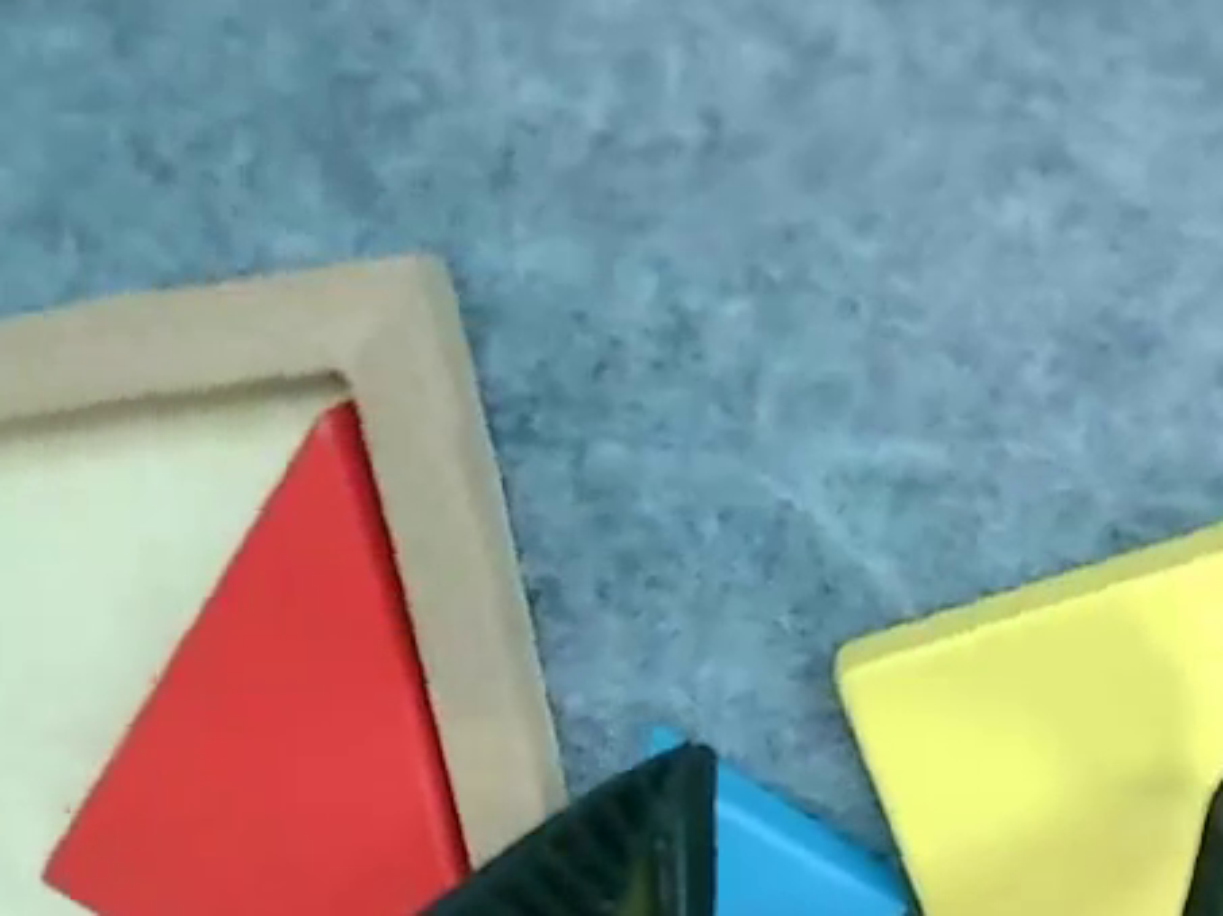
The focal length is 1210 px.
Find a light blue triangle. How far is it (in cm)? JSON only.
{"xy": [805, 903], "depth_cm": 13.4}
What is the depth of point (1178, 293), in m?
0.121
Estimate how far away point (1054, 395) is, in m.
0.125
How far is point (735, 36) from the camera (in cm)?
11.7
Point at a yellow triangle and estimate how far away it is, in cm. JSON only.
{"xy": [1051, 728], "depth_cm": 12.7}
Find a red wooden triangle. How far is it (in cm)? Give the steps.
Location: (265, 825)
Endpoints: (187, 638), (452, 799)
Apparent span = sqrt((452 - 187)^2 + (799 - 638)^2) = 310 px
Physical span: about 3.2 cm
Distance from the camera = focal length * physical span / apparent span = 1210 * 3.2 / 310 = 12.5 cm
